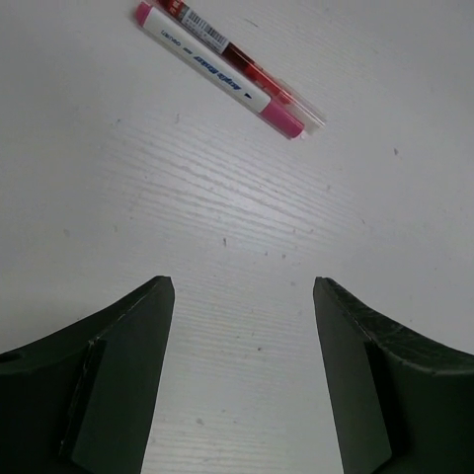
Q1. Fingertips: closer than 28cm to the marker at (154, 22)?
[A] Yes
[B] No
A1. [A]

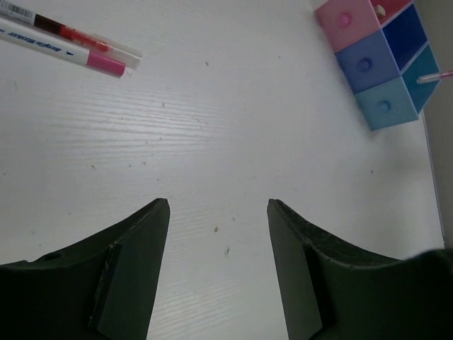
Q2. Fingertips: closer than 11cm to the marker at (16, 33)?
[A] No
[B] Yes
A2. [A]

